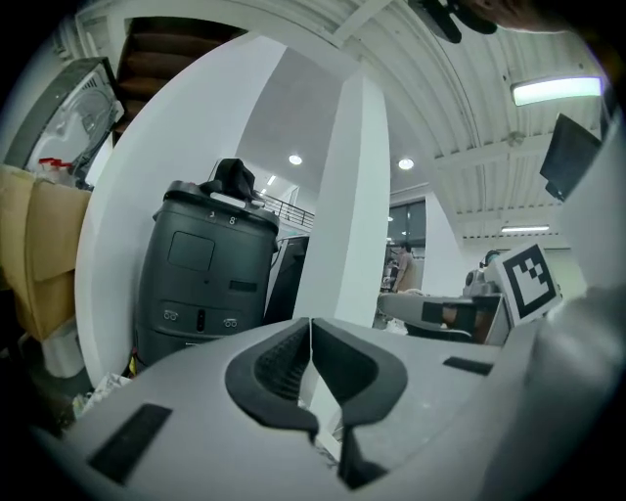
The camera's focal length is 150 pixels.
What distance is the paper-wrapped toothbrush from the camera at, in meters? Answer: paper-wrapped toothbrush not visible
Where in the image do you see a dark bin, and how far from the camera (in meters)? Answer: (205, 275), 0.46 m
